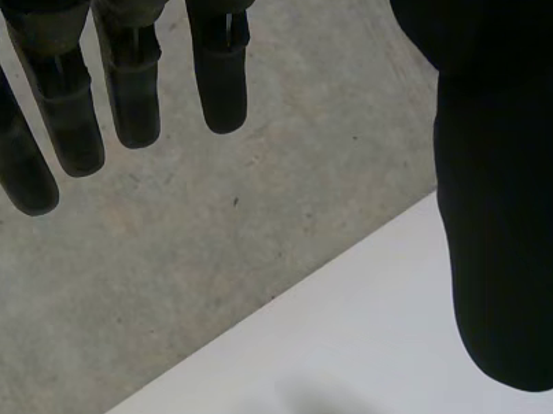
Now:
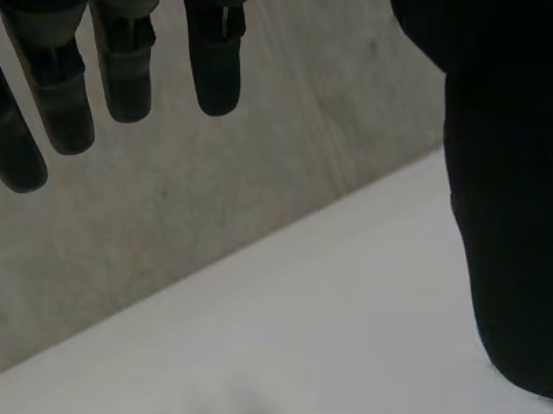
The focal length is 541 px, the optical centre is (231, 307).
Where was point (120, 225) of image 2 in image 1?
[185, 245]
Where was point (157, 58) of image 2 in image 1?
hidden
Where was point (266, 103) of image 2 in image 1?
[349, 71]
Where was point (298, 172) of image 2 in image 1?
[399, 151]
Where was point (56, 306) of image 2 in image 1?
[118, 356]
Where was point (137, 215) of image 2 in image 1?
[205, 231]
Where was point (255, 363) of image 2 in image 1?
[431, 394]
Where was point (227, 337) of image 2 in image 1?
[362, 363]
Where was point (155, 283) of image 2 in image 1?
[236, 313]
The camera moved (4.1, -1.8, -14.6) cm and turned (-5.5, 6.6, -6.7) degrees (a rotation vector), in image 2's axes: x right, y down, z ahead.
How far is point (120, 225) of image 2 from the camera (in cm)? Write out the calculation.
Same point in image 1: (185, 245)
Lens distortion: small
With the camera's turn undone = (185, 245) rotated by (5.5, -6.6, 6.7) degrees = (131, 181)
Parallax in y = 181 − 225 = -44 px
Pixels from centre = 181 − 307 = -126 px
Depth = (focal length × move down − pixels from centre × move ahead) / parallax = (541 × (-1.8) − (-126) × (-14.6)) / (-44) = (-973.8 − 1839.6) / (-44) = -2813.4 / (-44) = 63.9 cm
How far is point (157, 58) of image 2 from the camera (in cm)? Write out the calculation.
Same point in image 1: hidden, so can't triangulate
Estimated depth ≈ 60.2 cm
